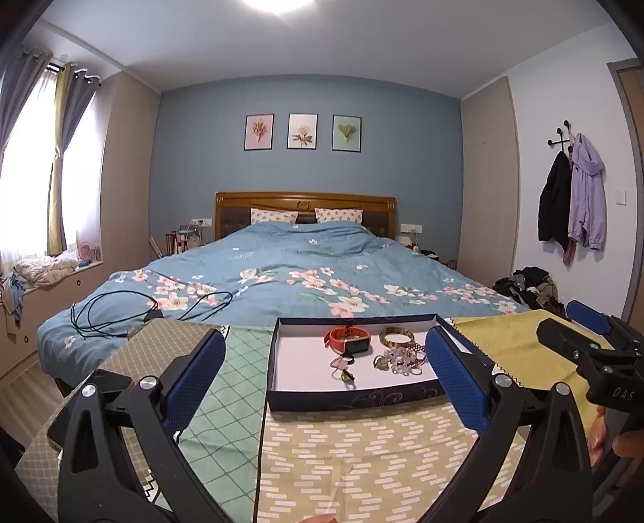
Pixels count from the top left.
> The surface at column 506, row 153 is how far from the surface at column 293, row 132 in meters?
2.14 m.
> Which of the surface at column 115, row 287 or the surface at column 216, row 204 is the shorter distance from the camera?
The surface at column 115, row 287.
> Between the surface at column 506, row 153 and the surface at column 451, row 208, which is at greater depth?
The surface at column 451, row 208.
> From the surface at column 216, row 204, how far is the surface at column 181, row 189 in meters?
0.54 m.
